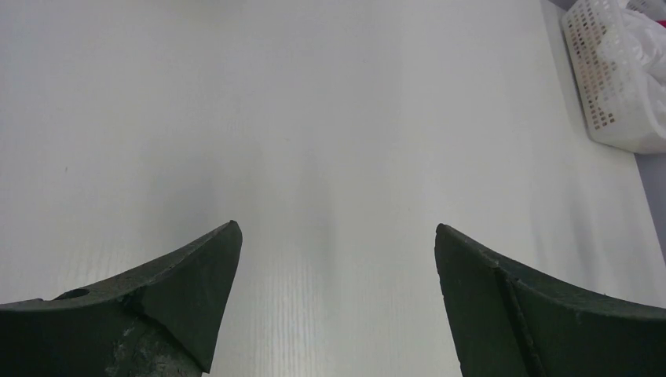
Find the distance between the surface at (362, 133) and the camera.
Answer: Around 37.4 cm.
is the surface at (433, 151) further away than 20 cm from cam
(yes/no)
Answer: Yes
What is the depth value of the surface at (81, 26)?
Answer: It's 27.1 cm away.
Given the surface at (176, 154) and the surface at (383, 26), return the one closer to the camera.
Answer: The surface at (176, 154) is closer.
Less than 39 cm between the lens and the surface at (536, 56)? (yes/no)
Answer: No
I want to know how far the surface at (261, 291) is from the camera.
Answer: 28.4 cm, roughly.
